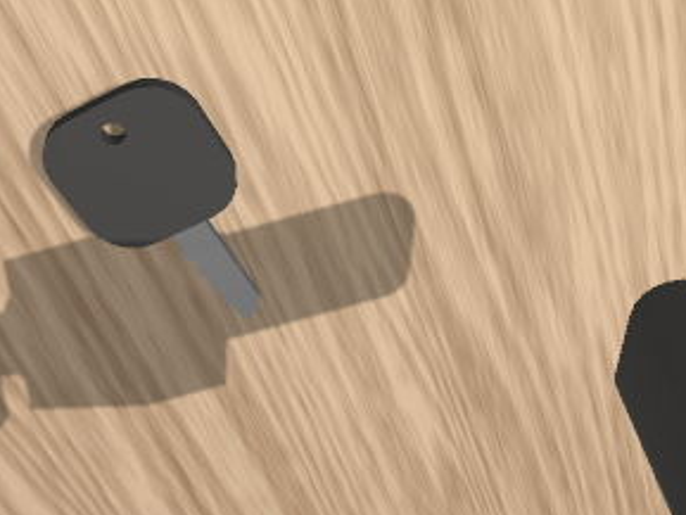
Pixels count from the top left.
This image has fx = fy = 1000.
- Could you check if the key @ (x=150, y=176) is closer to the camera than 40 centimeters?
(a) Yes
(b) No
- a
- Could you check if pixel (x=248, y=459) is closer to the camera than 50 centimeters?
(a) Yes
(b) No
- a
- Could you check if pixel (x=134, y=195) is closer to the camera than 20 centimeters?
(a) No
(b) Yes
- b
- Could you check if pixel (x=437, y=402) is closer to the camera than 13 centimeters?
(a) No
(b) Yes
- a
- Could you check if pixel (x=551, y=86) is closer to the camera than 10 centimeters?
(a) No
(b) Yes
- a
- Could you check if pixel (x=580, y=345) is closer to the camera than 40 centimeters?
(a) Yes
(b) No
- a
